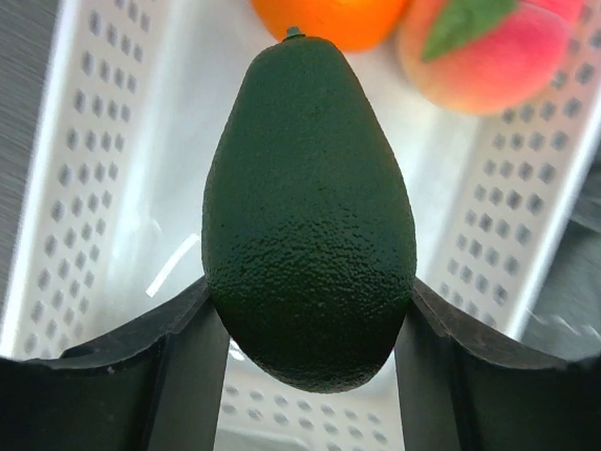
Operator: To check whether a tray fits between them, you run a ruler from the peach toward the dark green avocado. Which way in the picture does it point, right or left?
Robot: Left.
Operator: If the screen darkens row by row starting at the top, which of the peach or the dark green avocado goes dark first?
Robot: The peach.
Operator: First claim: the dark green avocado is not nearer the camera than the peach. Second claim: the peach is not nearer the camera than the dark green avocado. Which is mistaken, the first claim or the second claim?
Robot: The first claim.
Operator: If the gripper traveled in a straight line from the camera to each object, which trip would be longer, the dark green avocado or the peach?
Robot: The peach.
